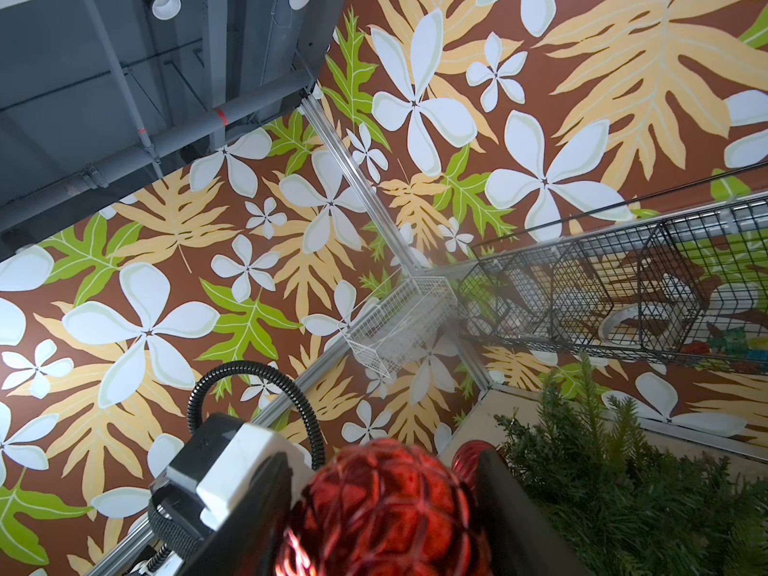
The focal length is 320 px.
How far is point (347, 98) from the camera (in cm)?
74.5
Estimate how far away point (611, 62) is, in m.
0.374
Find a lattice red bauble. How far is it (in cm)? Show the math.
Location: (382, 512)
Edge pixels: (294, 507), (472, 507)
Apparent size = 472 - 294 = 178 px
True size: about 4.3 cm
Distance from the camera = focal length * true size / apparent size = 320 * 4.3 / 178 = 7.7 cm
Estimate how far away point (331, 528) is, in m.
0.073
